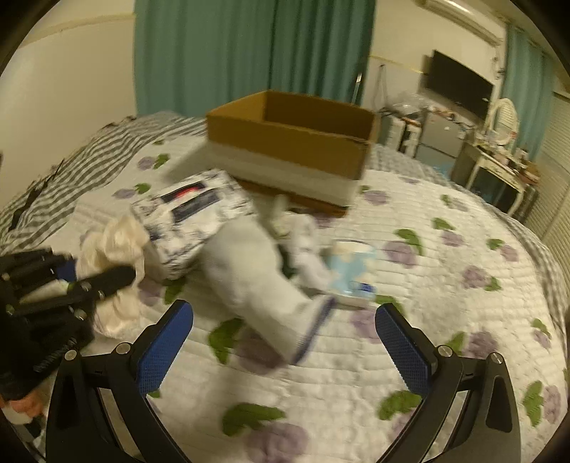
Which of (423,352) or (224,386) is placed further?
(224,386)

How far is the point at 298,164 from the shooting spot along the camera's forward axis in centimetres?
24.9

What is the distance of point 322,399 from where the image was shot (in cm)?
14.5

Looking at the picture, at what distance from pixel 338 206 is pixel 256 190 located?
0.118 m

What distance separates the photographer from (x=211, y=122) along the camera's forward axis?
0.815ft

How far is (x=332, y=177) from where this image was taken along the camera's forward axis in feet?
0.809

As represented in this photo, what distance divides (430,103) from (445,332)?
2.126 meters

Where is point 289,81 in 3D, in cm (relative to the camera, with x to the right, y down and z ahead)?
(4.8, -153.3, 173.4)

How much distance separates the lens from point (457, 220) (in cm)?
29.2

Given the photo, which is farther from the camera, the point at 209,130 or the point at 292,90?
the point at 292,90

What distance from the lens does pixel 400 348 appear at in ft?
0.245

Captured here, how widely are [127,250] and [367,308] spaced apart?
21.2 cm

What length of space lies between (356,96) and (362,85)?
13.1 centimetres

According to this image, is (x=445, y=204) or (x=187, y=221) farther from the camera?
(x=445, y=204)

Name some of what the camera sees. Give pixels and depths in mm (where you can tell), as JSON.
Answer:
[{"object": "dressing table", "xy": [499, 156]}, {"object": "open cardboard box", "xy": [288, 150], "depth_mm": 240}, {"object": "TV", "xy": [459, 89]}, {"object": "blue cuff", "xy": [314, 330], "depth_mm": 150}, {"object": "light blue packet", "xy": [351, 274], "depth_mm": 206}, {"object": "white quilt", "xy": [427, 285], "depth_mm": 219}]

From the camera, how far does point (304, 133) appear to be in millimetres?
219

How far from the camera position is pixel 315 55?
4.907 feet

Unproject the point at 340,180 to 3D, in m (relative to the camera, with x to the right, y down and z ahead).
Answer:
(0.065, -0.069, 0.247)
